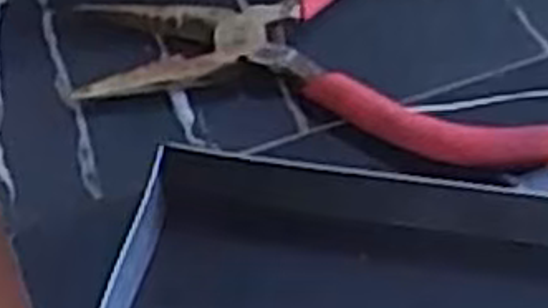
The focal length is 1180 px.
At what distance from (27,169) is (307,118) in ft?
0.282

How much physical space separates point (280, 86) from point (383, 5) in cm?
4.6

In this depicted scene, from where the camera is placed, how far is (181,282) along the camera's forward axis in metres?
0.338

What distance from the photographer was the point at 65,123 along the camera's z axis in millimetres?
361

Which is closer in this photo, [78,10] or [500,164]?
[500,164]

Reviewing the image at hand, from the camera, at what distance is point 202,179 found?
33.4 centimetres

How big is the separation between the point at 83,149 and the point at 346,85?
0.268 feet

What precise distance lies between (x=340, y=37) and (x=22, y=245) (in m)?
0.118

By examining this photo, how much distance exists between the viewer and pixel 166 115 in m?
0.365

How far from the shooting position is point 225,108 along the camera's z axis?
1.203 feet

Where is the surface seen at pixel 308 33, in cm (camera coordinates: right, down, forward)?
(1.1, -3.8, 37.4)

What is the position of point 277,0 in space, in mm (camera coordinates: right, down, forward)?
(1, -48, 375)

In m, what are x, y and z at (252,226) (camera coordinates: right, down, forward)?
(-0.006, 0.022, 0.355)

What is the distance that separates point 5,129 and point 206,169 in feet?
0.227

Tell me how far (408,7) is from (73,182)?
12.2 cm

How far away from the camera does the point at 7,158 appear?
1.159 ft

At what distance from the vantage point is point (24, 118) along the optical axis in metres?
0.362

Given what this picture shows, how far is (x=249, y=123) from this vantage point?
0.367m

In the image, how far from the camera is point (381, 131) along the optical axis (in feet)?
1.159
